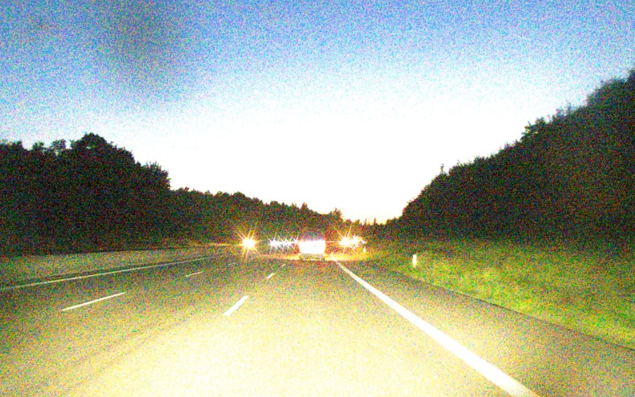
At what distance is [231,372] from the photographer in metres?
9.61

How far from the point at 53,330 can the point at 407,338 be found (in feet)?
19.1

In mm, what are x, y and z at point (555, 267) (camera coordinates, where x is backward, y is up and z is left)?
(-30237, -2359, -8525)

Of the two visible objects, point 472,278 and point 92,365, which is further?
point 472,278

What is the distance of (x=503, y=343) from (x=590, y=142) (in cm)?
4599

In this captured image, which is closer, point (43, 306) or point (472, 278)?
point (43, 306)

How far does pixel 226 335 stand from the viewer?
13377mm

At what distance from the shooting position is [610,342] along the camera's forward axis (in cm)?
1351

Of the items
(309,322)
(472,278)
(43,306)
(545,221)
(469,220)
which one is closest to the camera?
(309,322)

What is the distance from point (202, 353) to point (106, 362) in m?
1.33

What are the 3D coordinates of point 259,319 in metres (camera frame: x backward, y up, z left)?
(-16.39, -2.24, 1.13)

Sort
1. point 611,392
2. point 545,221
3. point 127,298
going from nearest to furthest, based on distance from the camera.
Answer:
point 611,392 → point 127,298 → point 545,221

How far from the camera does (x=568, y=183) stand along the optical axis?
155ft

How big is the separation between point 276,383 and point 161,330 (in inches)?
216

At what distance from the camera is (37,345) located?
39.1 ft

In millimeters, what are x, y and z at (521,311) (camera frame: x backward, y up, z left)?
(-19520, -2497, -4737)

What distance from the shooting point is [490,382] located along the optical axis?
9.33 m

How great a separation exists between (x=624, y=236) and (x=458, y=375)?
18778 millimetres

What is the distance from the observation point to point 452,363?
35.4 feet

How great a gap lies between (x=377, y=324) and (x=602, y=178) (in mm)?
29261

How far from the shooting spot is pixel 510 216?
5108cm

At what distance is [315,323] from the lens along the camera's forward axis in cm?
1580

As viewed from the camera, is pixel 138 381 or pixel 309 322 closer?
pixel 138 381
